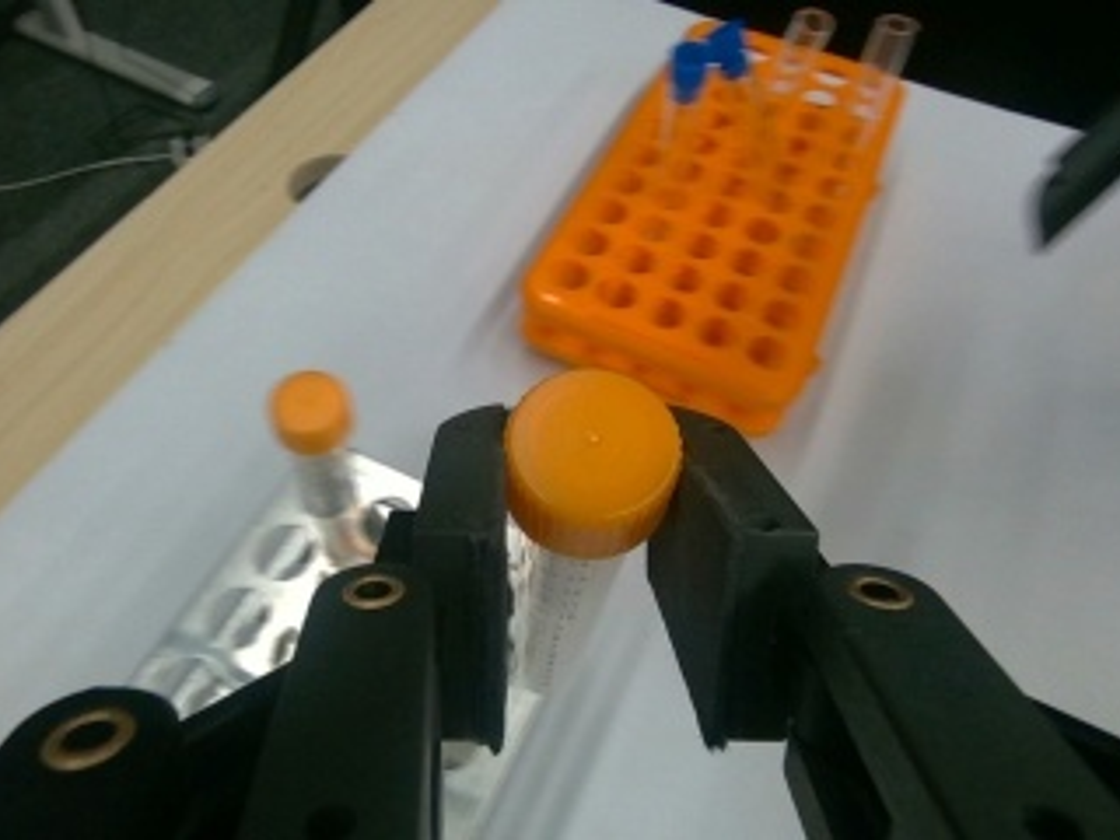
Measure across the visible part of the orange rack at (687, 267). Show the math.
Physical size ≈ 12.4 cm
Edges: (595, 166), (846, 265)
Size in the image = √((846 − 595)² + (265 − 166)²) = 270 px
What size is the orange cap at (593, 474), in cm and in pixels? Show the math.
Physical size ≈ 2.3 cm
Edges: (593, 372), (593, 558)
Size in the image = 558 − 372 = 186 px
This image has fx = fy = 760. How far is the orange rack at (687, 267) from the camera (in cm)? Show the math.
Depth = focal length × physical size ÷ size in the image = 760 × 12.4 ÷ 270 = 34.9 cm
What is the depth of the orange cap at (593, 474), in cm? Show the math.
Depth = focal length × physical size ÷ size in the image = 760 × 2.3 ÷ 186 = 9.4 cm
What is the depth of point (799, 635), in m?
0.072
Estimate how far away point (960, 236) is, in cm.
41.7
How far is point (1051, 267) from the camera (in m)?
0.407
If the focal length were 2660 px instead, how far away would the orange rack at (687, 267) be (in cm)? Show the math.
Depth = focal length × physical size ÷ size in the image = 2660 × 12.4 ÷ 270 = 122.2 cm
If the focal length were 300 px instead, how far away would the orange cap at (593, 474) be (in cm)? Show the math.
Depth = focal length × physical size ÷ size in the image = 300 × 2.3 ÷ 186 = 3.7 cm
